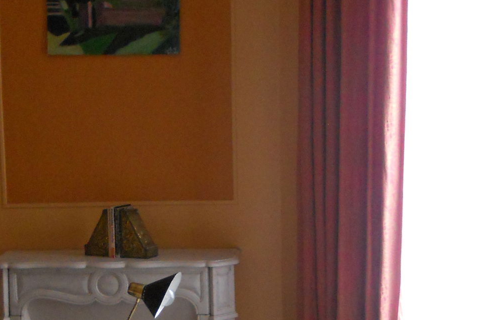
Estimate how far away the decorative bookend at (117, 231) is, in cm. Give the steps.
Edge pixels: (84, 246), (157, 247)
True size ~ 26.8 cm
Size in the image = sqrt((157 - 84)**2 + (247 - 246)**2) = 73 px
Focal length ~ 830 px
Depth = focal length * true size / size in the image = 830 * 26.8 / 73 = 304.7 cm
